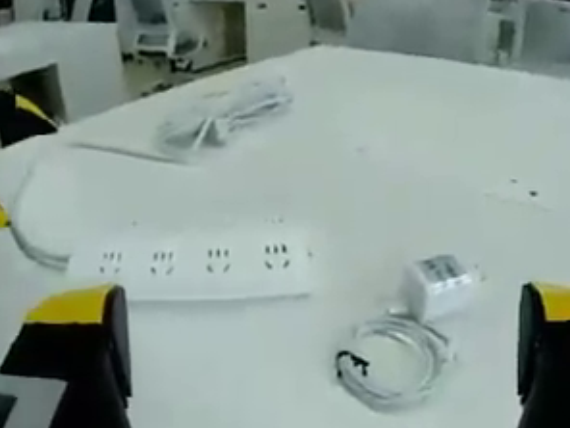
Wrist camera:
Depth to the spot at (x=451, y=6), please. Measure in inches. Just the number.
39

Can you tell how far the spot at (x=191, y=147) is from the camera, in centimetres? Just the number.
55

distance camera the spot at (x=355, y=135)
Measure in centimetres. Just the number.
56

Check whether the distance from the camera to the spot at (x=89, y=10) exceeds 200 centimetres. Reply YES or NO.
YES

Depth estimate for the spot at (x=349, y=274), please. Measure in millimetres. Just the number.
331

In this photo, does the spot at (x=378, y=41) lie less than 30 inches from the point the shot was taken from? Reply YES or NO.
NO

